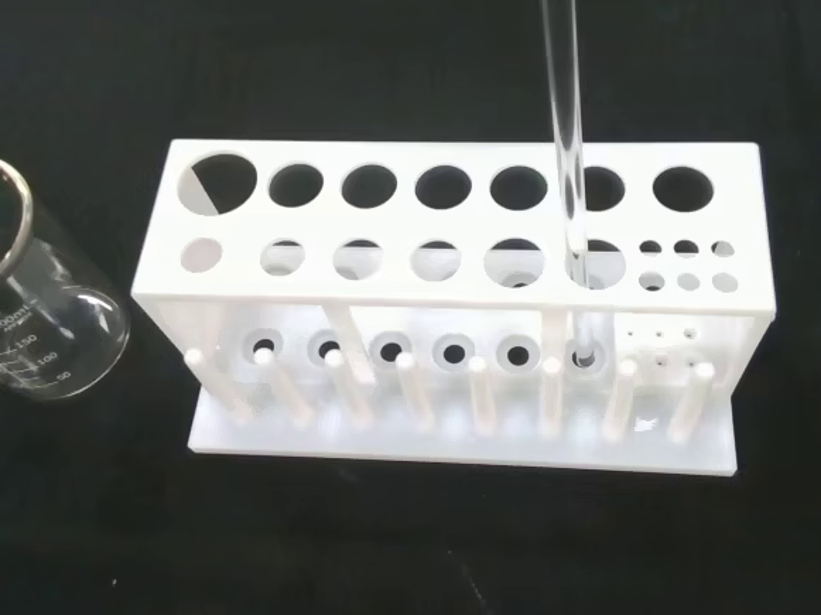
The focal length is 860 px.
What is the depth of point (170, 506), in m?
0.364
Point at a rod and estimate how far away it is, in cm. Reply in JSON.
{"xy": [560, 65], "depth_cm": 22.4}
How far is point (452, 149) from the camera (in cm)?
33.0
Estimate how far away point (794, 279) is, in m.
0.391
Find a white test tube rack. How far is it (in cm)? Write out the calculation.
Location: (362, 255)
Edges: (141, 305), (774, 309)
Size in the image = √((774 - 141)² + (309 - 305)²) = 633 px
Physical size ≈ 22.4 cm
Distance = focal length · physical size / size in the image = 860 · 22.4 / 633 = 30.4 cm
